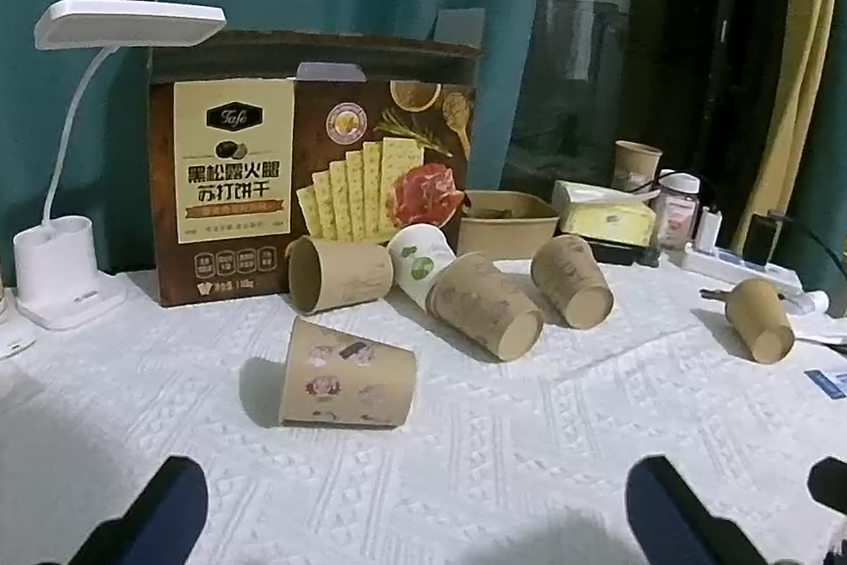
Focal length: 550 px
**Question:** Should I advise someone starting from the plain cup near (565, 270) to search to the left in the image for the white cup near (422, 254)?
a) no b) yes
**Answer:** b) yes

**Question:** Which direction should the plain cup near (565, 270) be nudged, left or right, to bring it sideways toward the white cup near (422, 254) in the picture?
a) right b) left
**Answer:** b) left

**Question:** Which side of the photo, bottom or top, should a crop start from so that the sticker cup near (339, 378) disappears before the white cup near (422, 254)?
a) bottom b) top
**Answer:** a) bottom

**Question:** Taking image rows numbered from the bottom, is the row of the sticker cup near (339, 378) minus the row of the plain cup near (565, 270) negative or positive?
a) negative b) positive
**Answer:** a) negative

